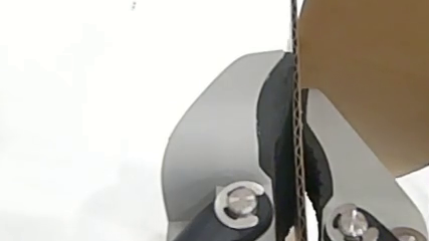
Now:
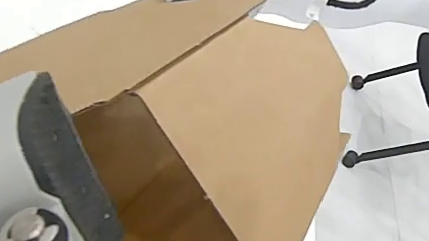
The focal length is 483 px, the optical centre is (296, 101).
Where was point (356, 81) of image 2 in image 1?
out of view
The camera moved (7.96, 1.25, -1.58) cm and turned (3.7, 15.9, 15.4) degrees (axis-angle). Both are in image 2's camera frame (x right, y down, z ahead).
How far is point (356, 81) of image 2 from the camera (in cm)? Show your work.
Same point in image 1: out of view, so can't triangulate
Estimated depth ≈ 204.4 cm
